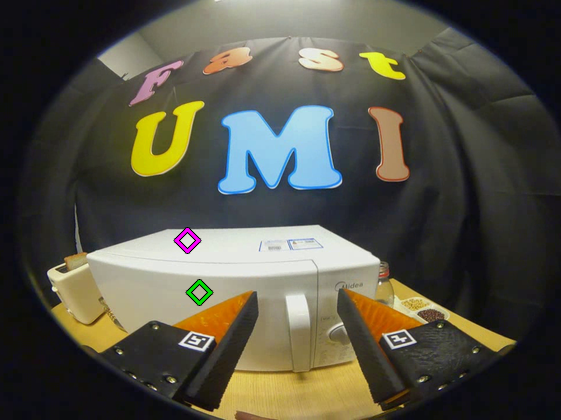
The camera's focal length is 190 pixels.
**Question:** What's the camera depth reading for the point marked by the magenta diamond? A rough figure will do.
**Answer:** 31 cm

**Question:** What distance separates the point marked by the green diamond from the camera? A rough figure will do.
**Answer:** 17 cm

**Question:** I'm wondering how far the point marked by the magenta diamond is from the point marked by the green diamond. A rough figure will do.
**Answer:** 16 cm

